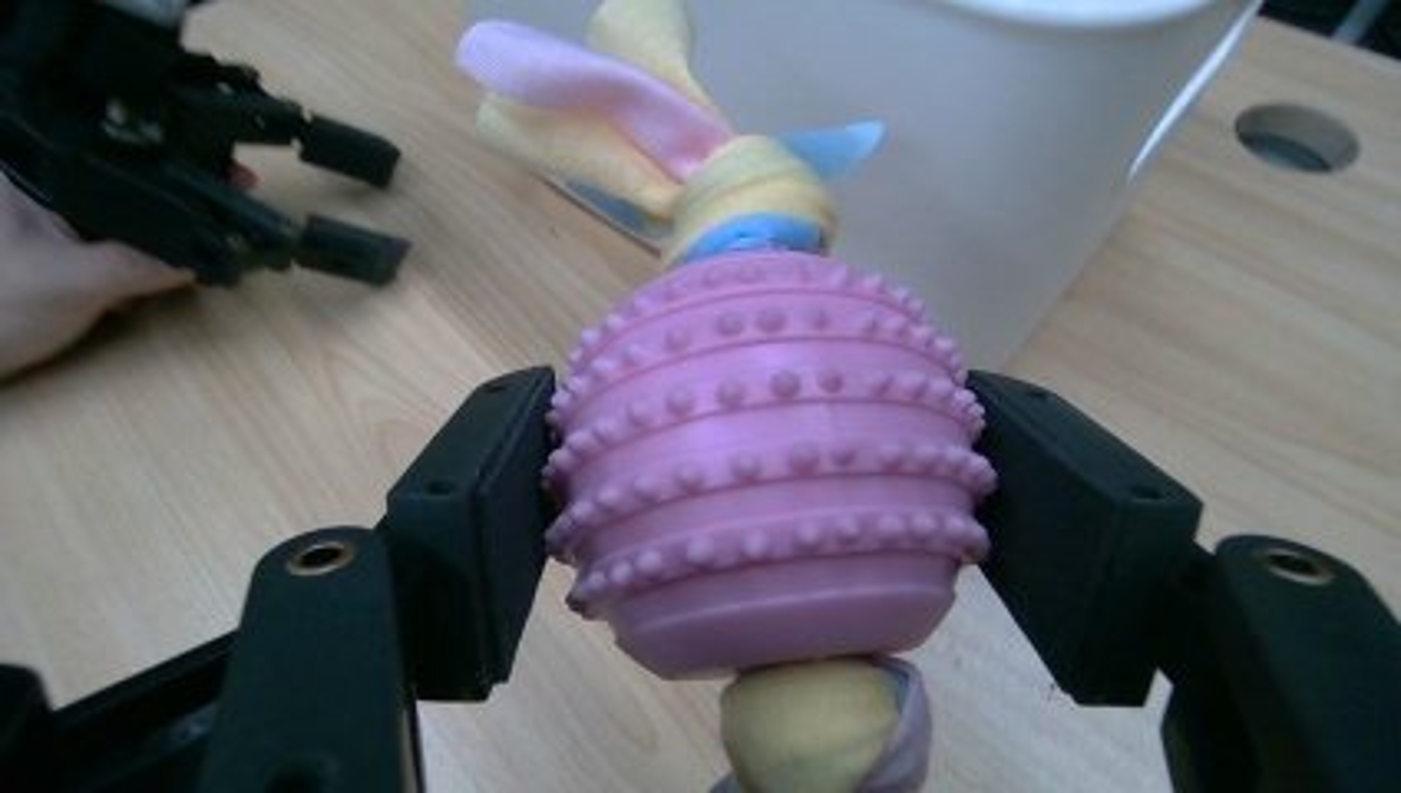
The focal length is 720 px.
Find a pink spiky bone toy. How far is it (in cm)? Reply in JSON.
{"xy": [771, 480], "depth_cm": 7.2}
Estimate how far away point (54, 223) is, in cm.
25.8
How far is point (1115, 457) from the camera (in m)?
0.08
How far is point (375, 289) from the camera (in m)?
0.31
